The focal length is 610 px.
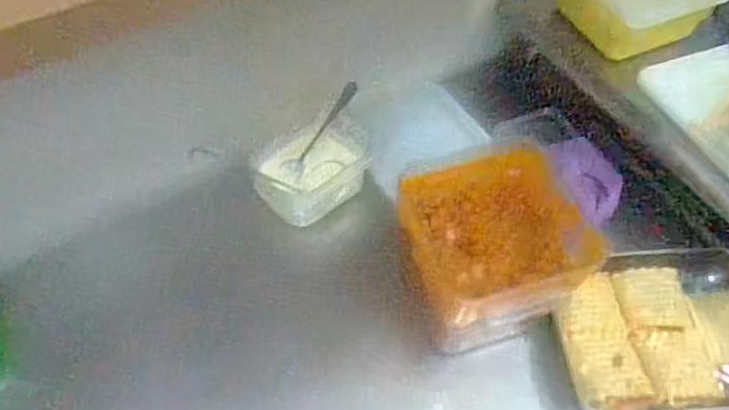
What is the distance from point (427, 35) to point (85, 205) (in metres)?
0.525

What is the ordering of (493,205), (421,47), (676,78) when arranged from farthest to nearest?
(421,47) → (676,78) → (493,205)

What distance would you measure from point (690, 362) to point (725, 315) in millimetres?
92

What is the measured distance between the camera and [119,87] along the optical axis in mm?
763

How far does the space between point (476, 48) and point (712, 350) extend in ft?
1.618

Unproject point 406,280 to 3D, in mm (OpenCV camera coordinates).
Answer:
(55, 98, 805)

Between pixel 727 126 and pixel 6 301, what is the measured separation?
86.6 cm

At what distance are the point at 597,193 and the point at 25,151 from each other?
716 millimetres

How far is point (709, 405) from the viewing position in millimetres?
679

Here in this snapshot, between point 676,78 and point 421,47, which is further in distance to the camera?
point 421,47

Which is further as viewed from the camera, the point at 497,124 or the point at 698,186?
the point at 497,124

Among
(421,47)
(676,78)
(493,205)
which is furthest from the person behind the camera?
(421,47)

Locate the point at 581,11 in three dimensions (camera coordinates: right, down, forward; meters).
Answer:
(0.281, -0.252, 0.808)

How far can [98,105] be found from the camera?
2.484 feet

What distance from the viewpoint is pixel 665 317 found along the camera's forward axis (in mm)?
710

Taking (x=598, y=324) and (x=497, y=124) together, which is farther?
(x=497, y=124)

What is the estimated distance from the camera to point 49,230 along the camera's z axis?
732 millimetres

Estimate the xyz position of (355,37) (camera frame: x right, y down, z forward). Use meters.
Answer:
(-0.014, -0.239, 0.873)

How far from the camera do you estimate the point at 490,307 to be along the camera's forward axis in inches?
24.47

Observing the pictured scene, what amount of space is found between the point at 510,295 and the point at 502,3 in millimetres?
471

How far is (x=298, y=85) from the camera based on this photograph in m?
0.866

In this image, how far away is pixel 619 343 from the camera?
2.291 ft

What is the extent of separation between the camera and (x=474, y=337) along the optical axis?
0.687m
